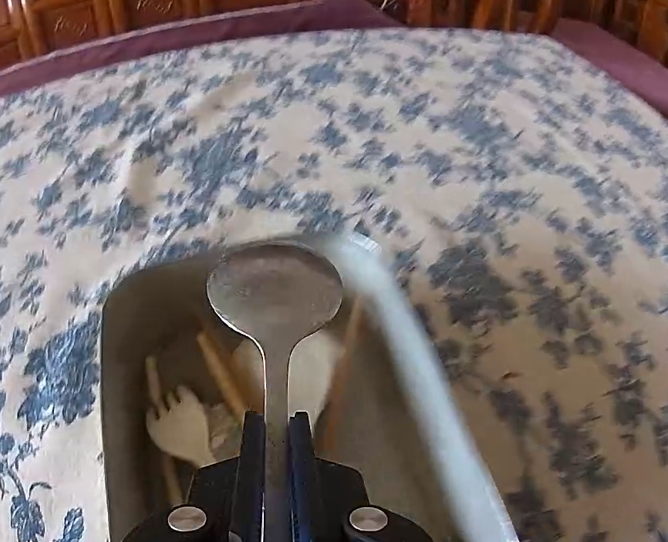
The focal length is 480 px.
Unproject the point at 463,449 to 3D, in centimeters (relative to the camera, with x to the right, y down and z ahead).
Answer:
(4.6, 6.0, 15.0)

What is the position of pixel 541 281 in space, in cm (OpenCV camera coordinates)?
(13.0, 0.5, 27.6)

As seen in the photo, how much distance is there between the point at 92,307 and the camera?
9.73 inches

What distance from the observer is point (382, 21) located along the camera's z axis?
960 mm

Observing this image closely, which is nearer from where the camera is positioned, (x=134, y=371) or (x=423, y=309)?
(x=134, y=371)

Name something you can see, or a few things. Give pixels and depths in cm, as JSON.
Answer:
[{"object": "metal spoon", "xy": [274, 309], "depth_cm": 15.1}, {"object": "grey tin", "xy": [123, 370], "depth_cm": 18.2}, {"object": "pale plastic fork", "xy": [182, 421], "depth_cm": 17.6}]

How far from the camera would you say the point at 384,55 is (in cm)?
52.6

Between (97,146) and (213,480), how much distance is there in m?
0.373

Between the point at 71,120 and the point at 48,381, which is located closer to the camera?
the point at 48,381

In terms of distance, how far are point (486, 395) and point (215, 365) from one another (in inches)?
5.16

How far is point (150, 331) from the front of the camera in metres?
0.211

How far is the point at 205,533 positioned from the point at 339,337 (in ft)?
0.514

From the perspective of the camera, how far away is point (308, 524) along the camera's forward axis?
7.5cm

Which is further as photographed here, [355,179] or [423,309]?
[355,179]

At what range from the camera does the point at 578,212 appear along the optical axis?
328 mm

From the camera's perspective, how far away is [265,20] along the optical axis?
37.99 inches

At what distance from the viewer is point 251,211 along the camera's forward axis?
1.012ft

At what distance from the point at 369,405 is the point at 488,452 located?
61mm
